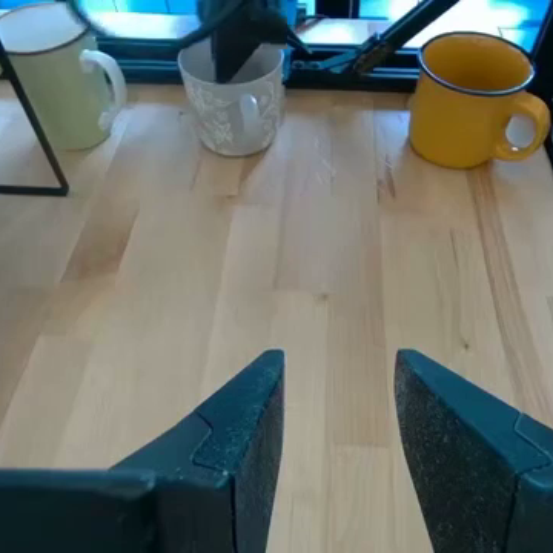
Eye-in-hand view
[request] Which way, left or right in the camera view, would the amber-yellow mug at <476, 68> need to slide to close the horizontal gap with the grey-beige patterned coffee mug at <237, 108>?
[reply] left
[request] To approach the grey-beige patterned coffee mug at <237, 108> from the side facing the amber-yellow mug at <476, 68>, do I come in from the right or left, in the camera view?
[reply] right
